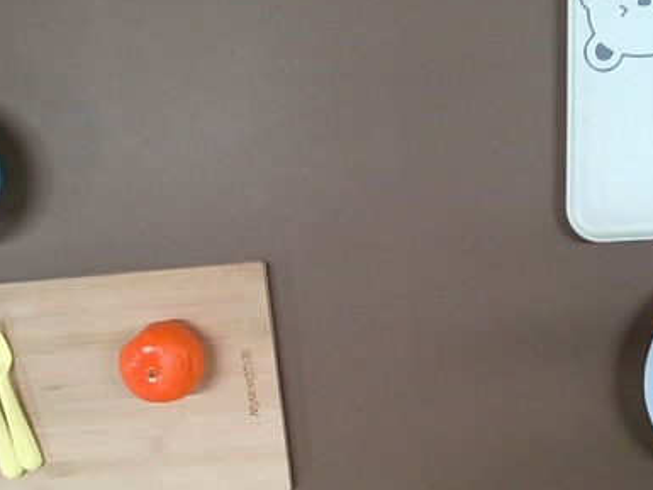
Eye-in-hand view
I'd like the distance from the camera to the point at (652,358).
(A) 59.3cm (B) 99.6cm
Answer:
(A)
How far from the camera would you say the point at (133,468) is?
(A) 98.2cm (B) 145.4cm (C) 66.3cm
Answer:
(C)
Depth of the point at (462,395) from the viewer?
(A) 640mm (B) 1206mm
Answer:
(A)
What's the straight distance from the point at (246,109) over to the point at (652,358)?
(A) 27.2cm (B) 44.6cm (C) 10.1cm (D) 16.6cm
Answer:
(B)
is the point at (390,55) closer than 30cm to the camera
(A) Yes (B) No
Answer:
(B)
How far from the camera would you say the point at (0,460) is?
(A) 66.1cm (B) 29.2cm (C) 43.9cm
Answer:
(A)
